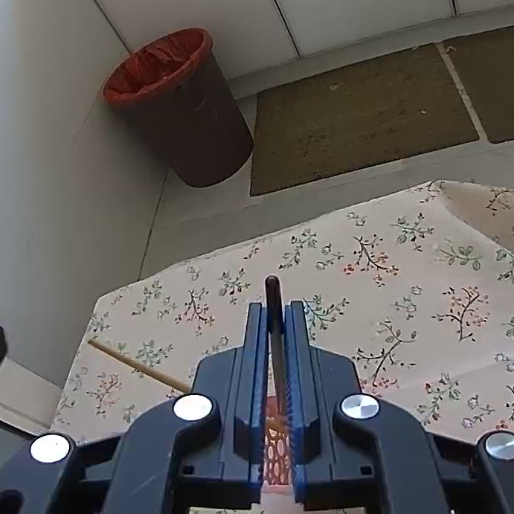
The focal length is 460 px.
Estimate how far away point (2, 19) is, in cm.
69.0
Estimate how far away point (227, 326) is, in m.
0.48
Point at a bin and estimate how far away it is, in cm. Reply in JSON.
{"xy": [170, 88], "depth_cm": 85.2}
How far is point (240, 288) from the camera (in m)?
0.50
